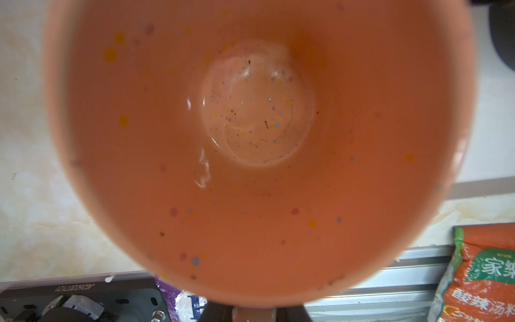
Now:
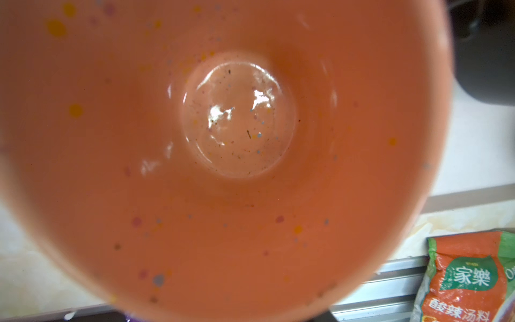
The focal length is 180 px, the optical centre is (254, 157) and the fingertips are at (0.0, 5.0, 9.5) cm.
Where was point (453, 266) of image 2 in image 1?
[482, 257]
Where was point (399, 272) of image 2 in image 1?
[420, 261]
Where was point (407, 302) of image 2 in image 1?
[428, 291]
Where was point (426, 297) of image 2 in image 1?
[449, 287]
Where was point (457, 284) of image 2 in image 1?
[485, 275]
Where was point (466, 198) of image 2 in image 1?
[502, 185]
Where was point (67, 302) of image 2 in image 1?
[107, 267]
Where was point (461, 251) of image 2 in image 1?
[492, 242]
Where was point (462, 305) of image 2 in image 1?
[490, 297]
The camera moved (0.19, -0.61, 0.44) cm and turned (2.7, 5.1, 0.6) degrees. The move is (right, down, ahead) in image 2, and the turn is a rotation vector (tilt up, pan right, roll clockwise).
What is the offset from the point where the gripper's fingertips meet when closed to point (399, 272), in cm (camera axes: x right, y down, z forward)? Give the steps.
In image 1: (420, 261)
Lens distortion: small
Without the rotation = (420, 261) rotated by (-2.7, -5.1, -0.6) degrees = (397, 263)
Shift in y = 263 − 272 = -9 px, too small to triangulate
Depth ≈ 16.6 cm
Right of the camera ≈ 13.4 cm
Down from the camera ≈ 9.9 cm
Offset = (right, down, depth) − fingertips = (13.4, 9.9, 16.6) − (0.0, 5.0, 9.5) = (13.4, 4.9, 7.1) cm
If I closed now, would that point be between the fingertips? no
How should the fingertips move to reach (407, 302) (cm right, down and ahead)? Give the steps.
In image 1: (428, 291)
Lens distortion: small
Without the rotation = (428, 291) rotated by (-2.7, -5.1, -0.6) degrees = (406, 292)
Shift in y = 292 − 302 = -10 px
Pixels from centre = 292 − 157 = 135 px
Depth = (focal length × move down − pixels from centre × move ahead) / shift = (180 × (-0.61) − 135 × 0.44) / (-10) = (-109.8 − 59.4) / (-10) = -169.2 / (-10) = 16.9 cm
Right of the camera ≈ 14.4 cm
Down from the camera ≈ 12.7 cm
Offset = (right, down, depth) − fingertips = (14.4, 12.7, 16.9) − (0.0, 5.0, 9.5) = (14.4, 7.7, 7.4) cm
If I closed now, would that point be between the fingertips? no
